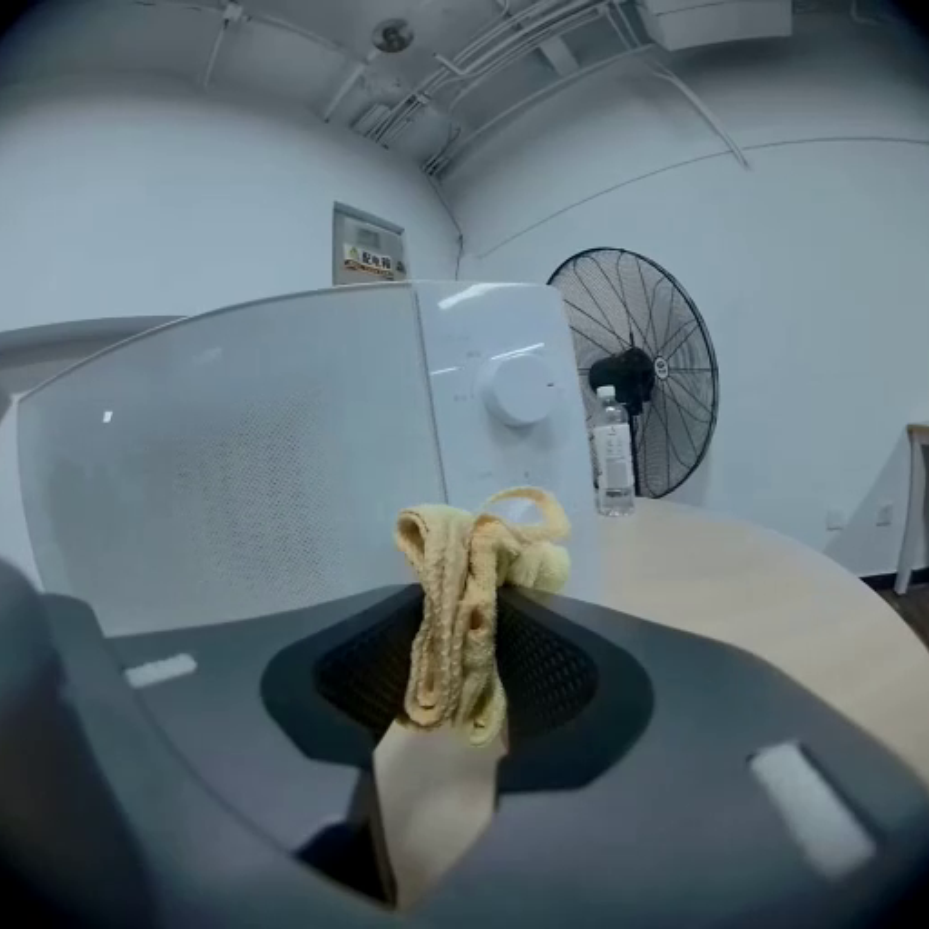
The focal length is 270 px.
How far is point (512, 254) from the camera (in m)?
1.435
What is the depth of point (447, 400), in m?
0.139
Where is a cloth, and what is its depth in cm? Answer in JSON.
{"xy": [467, 570], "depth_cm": 9.1}
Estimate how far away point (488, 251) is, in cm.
153.2
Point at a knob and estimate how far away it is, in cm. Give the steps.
Pixel: (523, 387)
Edge pixels: (513, 356), (524, 426)
Size in the image = √((524 - 513)² + (426 - 356)²) = 71 px
Physical size ≈ 3.7 cm
Depth = focal length · physical size / size in the image = 270 · 3.7 / 71 = 14.1 cm
